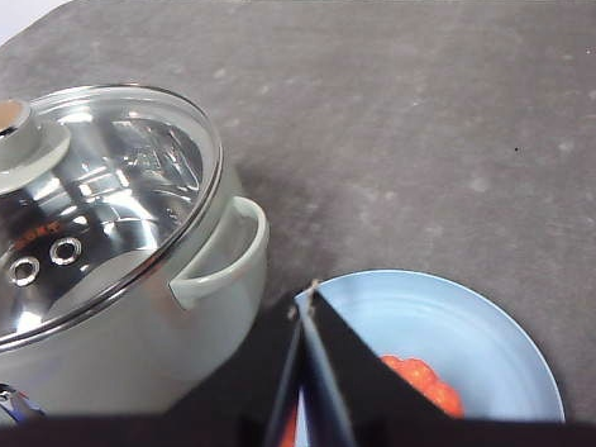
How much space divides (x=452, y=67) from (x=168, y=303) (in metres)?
0.43

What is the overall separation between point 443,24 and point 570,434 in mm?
693

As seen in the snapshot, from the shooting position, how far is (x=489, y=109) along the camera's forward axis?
0.55 metres

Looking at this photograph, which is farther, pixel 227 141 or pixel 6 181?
pixel 227 141

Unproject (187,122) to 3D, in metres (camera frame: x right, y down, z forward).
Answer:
(-0.078, -0.072, 0.404)

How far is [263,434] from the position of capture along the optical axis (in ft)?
0.26

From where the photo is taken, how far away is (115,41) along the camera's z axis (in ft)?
2.74

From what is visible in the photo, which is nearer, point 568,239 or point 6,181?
point 6,181

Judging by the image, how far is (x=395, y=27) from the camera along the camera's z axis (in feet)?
2.30

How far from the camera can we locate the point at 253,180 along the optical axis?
0.55 meters

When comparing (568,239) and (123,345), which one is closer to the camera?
(123,345)

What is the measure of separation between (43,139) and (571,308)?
0.36 m

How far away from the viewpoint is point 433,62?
0.63 meters

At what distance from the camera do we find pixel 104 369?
312 mm

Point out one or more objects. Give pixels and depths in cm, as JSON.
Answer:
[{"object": "plate", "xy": [482, 337], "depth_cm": 37.7}, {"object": "lid", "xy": [53, 212], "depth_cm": 45.3}, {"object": "pumpkin", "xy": [425, 380], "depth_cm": 31.4}]

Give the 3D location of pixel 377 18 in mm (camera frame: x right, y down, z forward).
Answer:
(103, -266, 728)

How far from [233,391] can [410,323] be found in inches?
12.91

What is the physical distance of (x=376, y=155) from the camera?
0.54 meters
